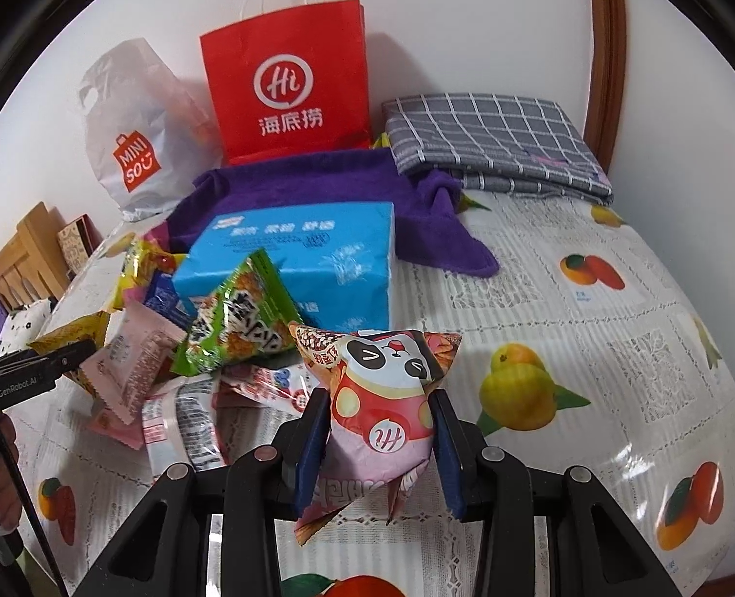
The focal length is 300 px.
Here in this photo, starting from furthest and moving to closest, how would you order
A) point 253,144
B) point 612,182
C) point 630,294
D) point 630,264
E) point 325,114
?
point 612,182 > point 253,144 > point 325,114 > point 630,264 > point 630,294

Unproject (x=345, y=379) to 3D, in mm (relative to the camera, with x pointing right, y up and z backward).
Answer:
(-8, -29, -104)

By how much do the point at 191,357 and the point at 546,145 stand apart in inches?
20.69

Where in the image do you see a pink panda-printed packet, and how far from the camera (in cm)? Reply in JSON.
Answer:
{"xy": [383, 413], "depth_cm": 9.4}

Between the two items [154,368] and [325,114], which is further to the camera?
[325,114]

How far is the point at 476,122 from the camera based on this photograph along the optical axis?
401 millimetres

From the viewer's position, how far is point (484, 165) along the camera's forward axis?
317 millimetres

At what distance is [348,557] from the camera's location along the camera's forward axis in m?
0.10

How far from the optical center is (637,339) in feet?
0.57

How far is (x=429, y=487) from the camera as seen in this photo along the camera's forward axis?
12.8cm

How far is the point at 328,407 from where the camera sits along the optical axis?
10.4 cm

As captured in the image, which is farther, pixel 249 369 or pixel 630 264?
pixel 630 264

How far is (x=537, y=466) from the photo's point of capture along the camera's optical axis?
0.418 ft

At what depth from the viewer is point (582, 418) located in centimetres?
14.1

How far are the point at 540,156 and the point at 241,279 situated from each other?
423 millimetres

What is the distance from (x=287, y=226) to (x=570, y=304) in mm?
228

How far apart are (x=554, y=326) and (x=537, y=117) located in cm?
42.2

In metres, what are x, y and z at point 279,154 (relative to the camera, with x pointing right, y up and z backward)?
(-0.134, 0.217, -0.403)
